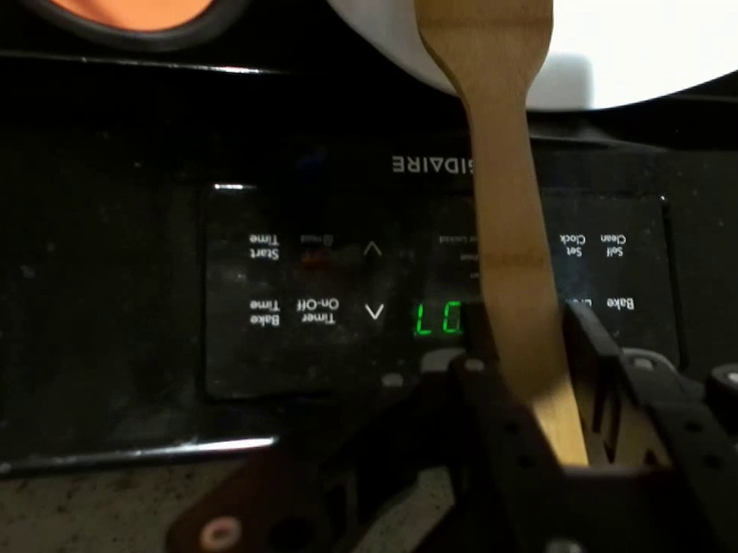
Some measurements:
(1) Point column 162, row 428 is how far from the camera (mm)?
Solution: 239 mm.
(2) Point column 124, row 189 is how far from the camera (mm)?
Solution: 252 mm.
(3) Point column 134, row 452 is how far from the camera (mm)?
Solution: 236 mm.
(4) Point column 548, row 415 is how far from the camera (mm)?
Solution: 150 mm.
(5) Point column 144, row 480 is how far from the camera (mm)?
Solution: 322 mm.
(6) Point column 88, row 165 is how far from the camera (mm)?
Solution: 251 mm.
